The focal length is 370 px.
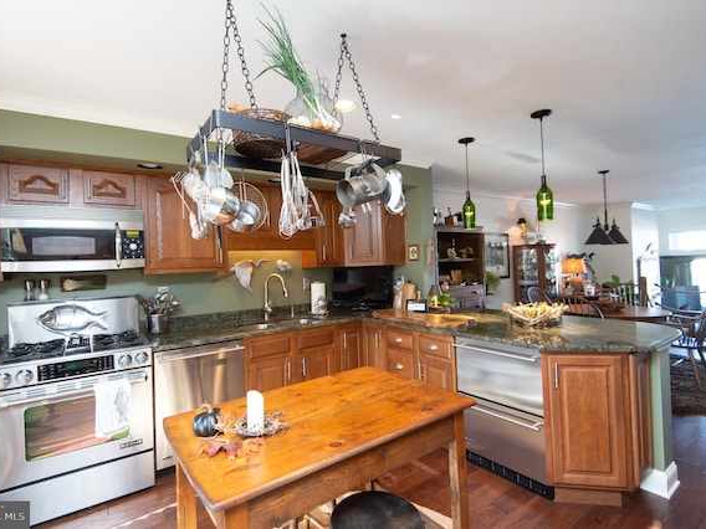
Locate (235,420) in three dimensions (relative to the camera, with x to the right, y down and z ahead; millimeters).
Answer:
(-446, 591, 1377)

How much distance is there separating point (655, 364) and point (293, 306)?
2.92m

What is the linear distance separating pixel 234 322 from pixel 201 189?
2401mm

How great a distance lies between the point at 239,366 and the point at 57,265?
1417 millimetres

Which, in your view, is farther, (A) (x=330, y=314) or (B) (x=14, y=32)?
(A) (x=330, y=314)

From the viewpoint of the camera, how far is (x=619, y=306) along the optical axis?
447cm

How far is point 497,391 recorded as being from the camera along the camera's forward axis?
2.41 m

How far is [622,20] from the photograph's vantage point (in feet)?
5.45

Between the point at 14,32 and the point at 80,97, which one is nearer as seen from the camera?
the point at 14,32

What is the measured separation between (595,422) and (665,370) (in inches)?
23.6

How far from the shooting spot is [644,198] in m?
6.87

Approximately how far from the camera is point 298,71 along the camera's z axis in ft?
4.50

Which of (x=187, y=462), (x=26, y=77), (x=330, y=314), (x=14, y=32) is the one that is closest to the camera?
(x=187, y=462)

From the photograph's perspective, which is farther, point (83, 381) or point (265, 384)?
point (265, 384)

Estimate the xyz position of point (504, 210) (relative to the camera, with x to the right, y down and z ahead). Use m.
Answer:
(2.52, -0.91, 6.24)

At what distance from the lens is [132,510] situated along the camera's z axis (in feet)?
7.11

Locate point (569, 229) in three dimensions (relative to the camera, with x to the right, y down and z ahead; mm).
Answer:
(4404, -721, 7620)

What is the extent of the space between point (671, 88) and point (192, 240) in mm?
3513

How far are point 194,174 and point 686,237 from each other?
10386 mm

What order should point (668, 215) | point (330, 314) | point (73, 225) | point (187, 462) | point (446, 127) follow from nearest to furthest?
point (187, 462) < point (73, 225) < point (446, 127) < point (330, 314) < point (668, 215)

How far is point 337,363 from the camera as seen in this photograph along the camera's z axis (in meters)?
3.40

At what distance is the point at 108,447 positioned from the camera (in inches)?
89.2

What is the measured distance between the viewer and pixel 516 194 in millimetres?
6076
